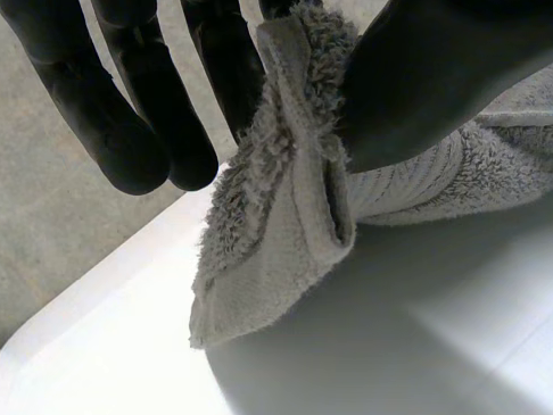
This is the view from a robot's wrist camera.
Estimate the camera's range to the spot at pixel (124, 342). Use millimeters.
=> Approximately 382 millimeters.
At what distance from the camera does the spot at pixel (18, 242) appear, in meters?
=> Approximately 0.599 meters.
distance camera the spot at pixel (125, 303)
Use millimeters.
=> Approximately 452 millimeters.
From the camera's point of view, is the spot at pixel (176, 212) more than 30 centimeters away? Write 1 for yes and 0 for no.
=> 1
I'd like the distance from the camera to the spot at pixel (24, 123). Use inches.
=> Approximately 22.4 inches.
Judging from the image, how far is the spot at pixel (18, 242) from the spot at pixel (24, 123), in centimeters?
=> Approximately 16.3 centimeters.
